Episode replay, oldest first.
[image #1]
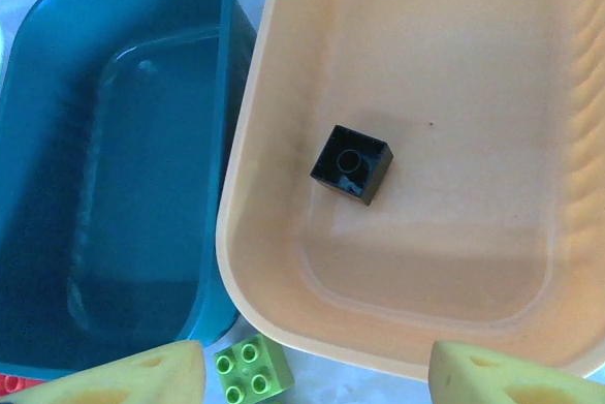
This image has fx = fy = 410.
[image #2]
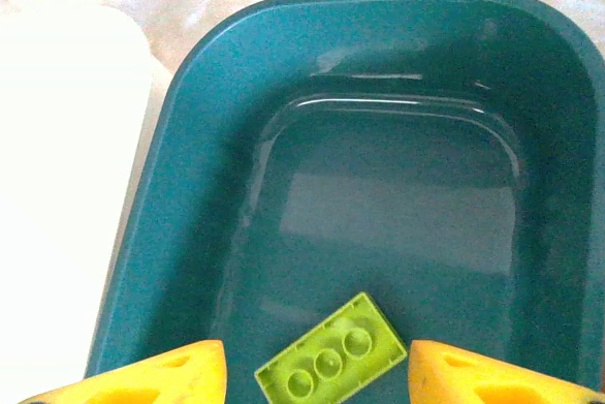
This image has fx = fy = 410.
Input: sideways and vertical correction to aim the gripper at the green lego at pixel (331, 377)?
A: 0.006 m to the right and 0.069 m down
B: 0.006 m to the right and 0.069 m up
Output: A
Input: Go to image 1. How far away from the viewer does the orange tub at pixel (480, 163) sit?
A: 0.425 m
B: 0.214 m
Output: B
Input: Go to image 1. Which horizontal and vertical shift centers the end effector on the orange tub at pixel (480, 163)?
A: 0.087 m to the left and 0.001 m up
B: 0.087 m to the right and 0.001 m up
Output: B
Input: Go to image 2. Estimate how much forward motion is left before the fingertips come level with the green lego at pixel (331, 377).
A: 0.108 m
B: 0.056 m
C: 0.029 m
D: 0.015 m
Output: B
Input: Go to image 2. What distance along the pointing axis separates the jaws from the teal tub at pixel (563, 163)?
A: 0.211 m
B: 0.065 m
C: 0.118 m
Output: B
